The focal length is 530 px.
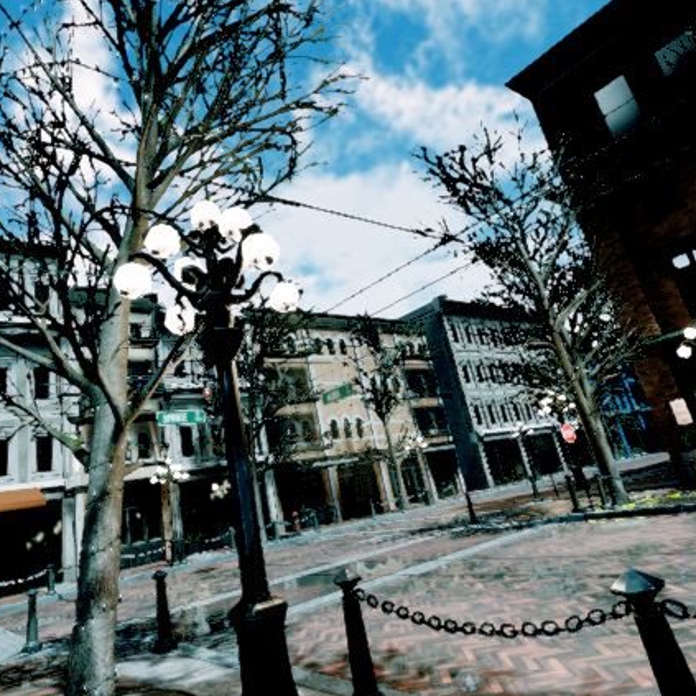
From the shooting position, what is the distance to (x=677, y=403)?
11.8 meters

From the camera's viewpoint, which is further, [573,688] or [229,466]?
[573,688]

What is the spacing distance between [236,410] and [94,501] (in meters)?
1.94

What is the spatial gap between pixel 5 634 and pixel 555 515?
42.7 feet

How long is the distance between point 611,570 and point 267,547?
15.0 metres

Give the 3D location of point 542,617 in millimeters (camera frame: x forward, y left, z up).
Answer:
(5862, -1940, -2751)

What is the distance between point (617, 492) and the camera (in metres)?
13.7

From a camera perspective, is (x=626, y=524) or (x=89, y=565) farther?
(x=626, y=524)

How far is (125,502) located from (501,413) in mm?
27913

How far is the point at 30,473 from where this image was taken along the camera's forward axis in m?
19.7

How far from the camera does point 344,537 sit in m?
19.9

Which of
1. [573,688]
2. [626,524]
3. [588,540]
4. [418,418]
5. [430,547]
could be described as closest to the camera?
[573,688]

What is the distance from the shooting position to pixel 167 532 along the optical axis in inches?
878

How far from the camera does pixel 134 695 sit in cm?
480

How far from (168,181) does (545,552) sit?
28.3 feet

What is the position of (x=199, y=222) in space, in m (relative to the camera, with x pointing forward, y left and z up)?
(3.88, 1.15, 0.96)

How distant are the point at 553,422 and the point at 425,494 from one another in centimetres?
2139

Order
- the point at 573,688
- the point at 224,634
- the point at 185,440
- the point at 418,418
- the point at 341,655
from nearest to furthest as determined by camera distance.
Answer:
the point at 573,688 < the point at 341,655 < the point at 224,634 < the point at 185,440 < the point at 418,418

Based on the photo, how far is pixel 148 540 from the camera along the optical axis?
71.7 ft

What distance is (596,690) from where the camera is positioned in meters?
3.96

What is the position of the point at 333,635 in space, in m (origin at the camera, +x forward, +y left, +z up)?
(6.41, 0.23, -3.35)

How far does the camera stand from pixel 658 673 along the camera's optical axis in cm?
240

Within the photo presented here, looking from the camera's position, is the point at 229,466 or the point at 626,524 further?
the point at 626,524
